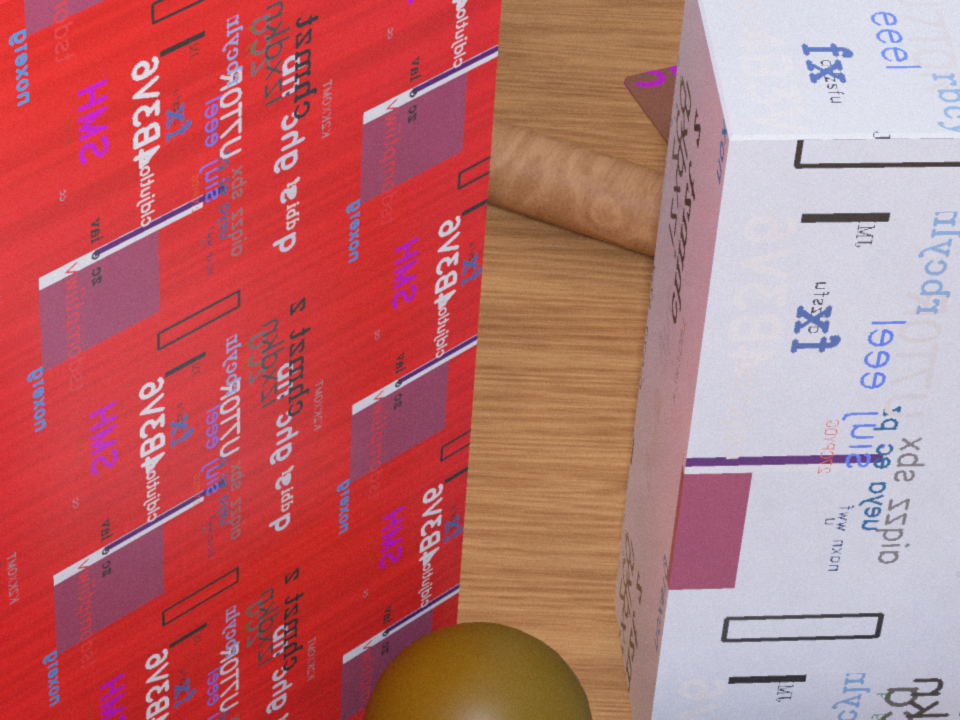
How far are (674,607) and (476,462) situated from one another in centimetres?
13.9

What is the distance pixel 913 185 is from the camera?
693 millimetres

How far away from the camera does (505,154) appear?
3.176 ft

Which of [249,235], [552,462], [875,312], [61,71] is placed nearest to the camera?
[61,71]

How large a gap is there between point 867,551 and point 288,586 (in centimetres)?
13.8

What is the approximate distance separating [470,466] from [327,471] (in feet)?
0.562

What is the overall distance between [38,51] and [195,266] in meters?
0.080

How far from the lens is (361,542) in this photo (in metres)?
0.761

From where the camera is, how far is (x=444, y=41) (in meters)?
0.677

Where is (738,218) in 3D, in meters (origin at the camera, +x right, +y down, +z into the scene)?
(0.055, -0.030, 0.695)

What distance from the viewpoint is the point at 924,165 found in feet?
2.263

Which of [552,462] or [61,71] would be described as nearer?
[61,71]

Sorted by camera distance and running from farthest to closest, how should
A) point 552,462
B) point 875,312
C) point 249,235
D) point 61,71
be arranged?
point 552,462 → point 875,312 → point 249,235 → point 61,71

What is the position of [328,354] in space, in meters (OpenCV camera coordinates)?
(-0.033, -0.001, 0.709)

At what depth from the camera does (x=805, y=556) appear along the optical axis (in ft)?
2.522

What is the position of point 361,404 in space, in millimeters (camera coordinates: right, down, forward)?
(-27, 10, 729)

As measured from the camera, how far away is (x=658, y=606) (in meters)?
0.789

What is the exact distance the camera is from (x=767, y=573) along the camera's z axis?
2.532ft

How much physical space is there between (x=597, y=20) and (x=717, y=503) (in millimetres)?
338

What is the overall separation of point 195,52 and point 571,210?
1.150ft

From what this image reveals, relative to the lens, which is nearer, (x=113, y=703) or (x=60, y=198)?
(x=60, y=198)

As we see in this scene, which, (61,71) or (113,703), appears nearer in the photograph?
(61,71)

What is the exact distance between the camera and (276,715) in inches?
30.57
